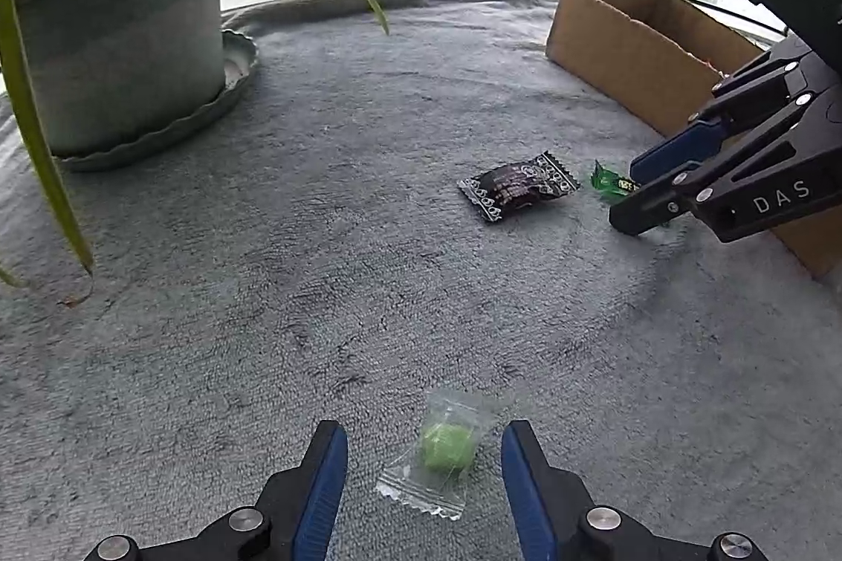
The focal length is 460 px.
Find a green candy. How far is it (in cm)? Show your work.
Location: (447, 446)
Edge pixels: (448, 423), (448, 472)
Span in pixels = 472 - 423 = 49 px
Real span: about 1.4 cm
Depth = focal length * real span / span in pixels = 460 * 1.4 / 49 = 13.1 cm
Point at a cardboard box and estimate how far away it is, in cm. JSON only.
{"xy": [646, 47], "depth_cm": 21.9}
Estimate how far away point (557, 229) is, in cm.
19.3
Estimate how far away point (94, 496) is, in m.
0.114
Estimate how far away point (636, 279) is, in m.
0.182
